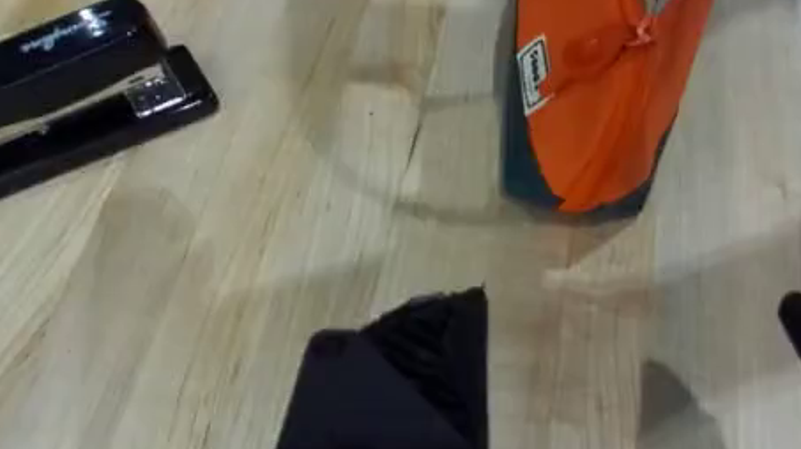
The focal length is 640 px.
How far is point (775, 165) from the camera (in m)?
0.374
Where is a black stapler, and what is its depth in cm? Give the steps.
Pixel: (80, 89)
Endpoints: (23, 34), (76, 167)
Span in pixels = sqrt((76 - 23)^2 + (167 - 34)^2) = 143 px
Real span: about 6.5 cm
Depth = focal length * real span / span in pixels = 640 * 6.5 / 143 = 29.1 cm
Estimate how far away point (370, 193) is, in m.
0.332
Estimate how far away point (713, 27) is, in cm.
41.3
